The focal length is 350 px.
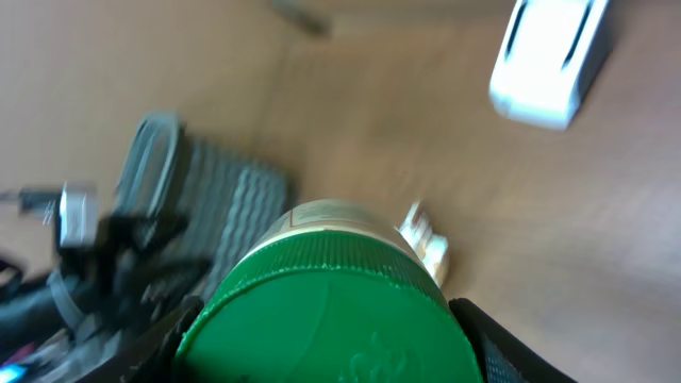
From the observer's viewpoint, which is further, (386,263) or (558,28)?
(558,28)

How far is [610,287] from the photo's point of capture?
329mm

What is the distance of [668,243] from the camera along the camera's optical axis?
0.31 meters

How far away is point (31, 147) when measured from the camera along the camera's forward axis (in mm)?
727

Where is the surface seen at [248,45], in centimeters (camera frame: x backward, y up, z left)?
(-92.4, 38.9, 23.9)

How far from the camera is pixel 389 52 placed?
24.91 inches

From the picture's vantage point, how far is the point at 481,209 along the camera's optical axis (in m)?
0.44

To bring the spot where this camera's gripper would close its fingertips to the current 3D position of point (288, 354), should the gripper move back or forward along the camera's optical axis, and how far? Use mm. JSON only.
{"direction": "back", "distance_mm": 26}

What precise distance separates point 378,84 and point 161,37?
54.5 centimetres

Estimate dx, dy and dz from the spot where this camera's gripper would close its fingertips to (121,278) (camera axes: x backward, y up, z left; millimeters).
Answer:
(-215, -45, 195)

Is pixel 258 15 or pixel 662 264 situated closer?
pixel 662 264

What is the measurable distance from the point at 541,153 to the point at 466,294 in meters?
0.19

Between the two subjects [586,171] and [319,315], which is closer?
[319,315]

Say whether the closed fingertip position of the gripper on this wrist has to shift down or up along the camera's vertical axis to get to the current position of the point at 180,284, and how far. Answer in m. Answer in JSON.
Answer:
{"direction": "down", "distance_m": 0.051}

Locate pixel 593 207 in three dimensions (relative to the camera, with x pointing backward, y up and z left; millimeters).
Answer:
(-354, -19, -265)

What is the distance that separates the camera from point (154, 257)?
0.38 meters

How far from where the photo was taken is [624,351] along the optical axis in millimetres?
312

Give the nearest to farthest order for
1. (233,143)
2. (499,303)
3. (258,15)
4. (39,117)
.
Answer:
(499,303), (39,117), (258,15), (233,143)

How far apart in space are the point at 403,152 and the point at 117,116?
682mm

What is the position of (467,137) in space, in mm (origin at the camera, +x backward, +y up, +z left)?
(-478, 73, -181)

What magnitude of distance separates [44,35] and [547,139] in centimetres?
92.0

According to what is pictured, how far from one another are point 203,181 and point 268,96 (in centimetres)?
44.0

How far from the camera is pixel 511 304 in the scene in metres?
0.39

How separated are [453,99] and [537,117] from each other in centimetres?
13.7

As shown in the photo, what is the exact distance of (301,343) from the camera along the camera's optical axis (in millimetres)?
68

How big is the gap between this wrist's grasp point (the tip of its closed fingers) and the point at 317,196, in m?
0.59

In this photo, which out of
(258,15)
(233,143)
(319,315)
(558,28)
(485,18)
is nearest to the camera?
(319,315)
